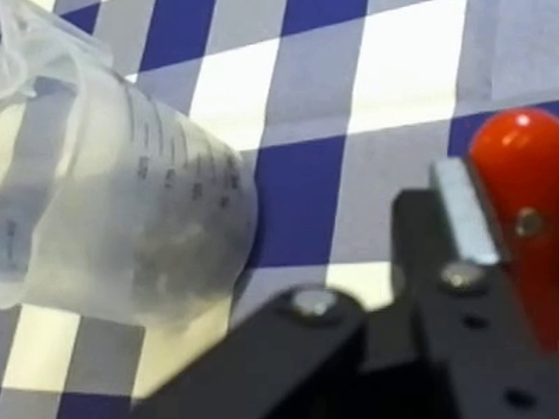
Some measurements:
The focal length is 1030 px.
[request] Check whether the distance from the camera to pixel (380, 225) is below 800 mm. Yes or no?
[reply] yes
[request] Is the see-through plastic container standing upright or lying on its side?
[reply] Lying on its side
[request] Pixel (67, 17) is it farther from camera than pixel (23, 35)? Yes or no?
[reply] yes
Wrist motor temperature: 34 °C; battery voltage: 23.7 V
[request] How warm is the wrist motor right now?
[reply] The wrist motor is at 34 °C.
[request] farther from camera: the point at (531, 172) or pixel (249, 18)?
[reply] pixel (249, 18)
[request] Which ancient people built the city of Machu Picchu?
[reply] Machu Picchu was built by the Inca.
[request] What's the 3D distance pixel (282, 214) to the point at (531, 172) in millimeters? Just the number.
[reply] 183
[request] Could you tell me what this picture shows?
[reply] A translucent plastic container with measuring marks lies on a blue and white checked tablecloth, with dark gripper parts and a shiny red object in the foreground.
